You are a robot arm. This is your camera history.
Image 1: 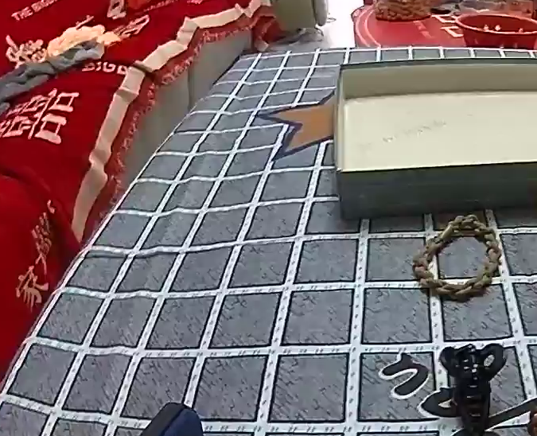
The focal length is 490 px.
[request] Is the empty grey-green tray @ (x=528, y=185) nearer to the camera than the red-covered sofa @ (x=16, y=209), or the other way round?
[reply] empty grey-green tray
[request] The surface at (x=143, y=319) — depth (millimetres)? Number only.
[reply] 274
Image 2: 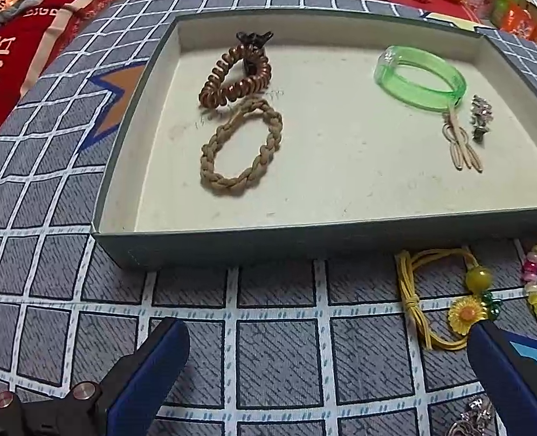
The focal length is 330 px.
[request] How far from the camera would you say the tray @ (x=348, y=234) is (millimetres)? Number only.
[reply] 127
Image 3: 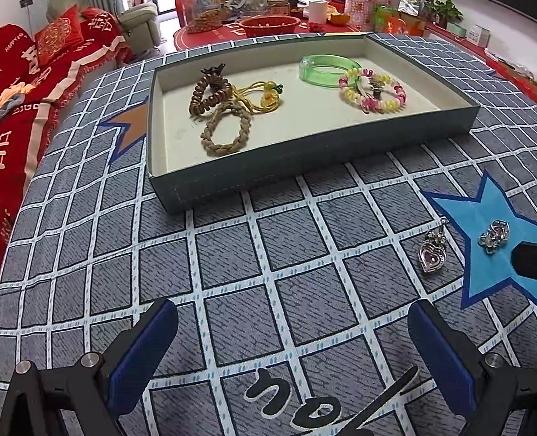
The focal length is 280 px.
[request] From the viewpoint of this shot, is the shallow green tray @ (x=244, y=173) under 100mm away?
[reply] no
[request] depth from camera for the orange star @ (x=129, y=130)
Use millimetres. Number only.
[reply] 256
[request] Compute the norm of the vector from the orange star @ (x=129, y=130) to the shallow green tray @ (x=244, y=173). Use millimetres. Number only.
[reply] 169
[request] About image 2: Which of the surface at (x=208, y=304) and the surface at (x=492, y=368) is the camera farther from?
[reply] surface at (x=208, y=304)
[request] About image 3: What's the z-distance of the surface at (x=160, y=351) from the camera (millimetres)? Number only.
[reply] 93
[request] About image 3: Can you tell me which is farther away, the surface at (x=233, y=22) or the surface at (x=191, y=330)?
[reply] surface at (x=233, y=22)
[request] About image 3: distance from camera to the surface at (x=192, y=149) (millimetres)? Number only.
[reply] 217
